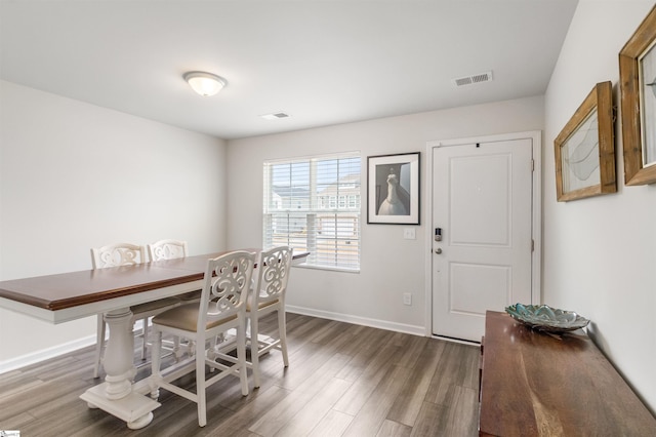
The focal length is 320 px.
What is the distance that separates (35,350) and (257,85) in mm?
3077

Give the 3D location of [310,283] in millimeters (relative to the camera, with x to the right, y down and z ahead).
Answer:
(-235, 851, 4168)

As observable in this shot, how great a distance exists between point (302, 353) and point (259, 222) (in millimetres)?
2113

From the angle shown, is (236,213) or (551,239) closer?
(551,239)

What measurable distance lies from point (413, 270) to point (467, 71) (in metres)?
1.99

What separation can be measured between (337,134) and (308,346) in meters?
2.46

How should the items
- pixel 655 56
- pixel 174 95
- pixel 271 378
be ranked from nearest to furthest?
1. pixel 655 56
2. pixel 271 378
3. pixel 174 95

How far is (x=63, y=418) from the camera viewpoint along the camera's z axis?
2.02 m

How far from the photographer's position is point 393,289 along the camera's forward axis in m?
3.60

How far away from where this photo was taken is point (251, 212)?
462 centimetres

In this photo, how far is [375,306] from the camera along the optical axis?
146 inches

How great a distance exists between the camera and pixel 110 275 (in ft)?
6.98

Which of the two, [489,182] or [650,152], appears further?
[489,182]

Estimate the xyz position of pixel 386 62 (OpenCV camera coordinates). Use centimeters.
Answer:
(43, -115, 234)

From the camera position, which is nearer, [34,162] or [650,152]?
[650,152]

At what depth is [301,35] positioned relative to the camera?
78.2 inches

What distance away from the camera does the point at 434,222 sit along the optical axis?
3.36 m

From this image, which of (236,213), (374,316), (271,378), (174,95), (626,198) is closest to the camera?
(626,198)

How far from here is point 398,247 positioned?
3574 millimetres

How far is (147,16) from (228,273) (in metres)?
1.57

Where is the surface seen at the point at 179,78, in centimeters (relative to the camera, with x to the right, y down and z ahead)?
(-121, -115, 261)

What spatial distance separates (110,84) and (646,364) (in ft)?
12.2

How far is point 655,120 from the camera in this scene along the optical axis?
0.85 metres
